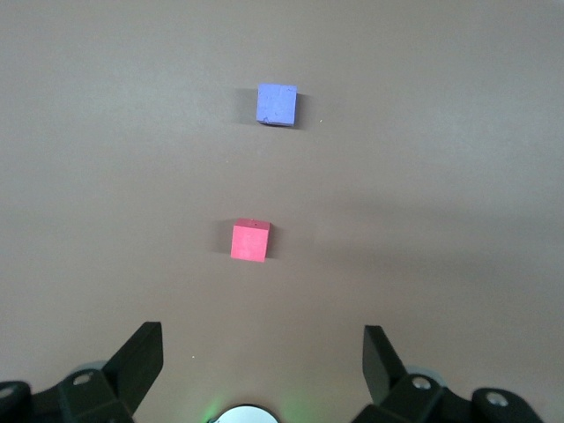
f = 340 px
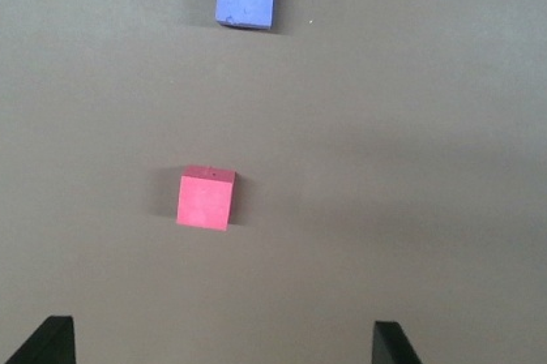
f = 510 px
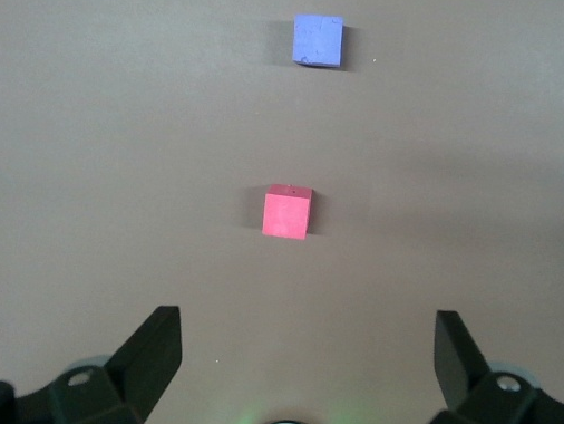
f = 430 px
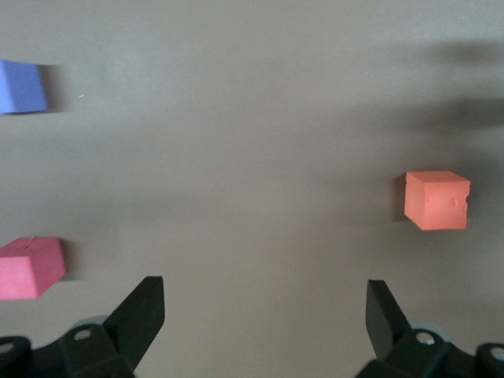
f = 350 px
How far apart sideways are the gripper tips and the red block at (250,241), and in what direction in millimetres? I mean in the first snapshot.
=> 49 mm to the left
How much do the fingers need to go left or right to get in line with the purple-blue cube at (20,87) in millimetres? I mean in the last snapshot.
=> 310 mm to the left
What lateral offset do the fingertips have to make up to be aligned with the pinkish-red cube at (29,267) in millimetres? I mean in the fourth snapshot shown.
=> 319 mm to the left
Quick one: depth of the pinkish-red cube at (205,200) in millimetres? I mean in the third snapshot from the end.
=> Around 593 mm
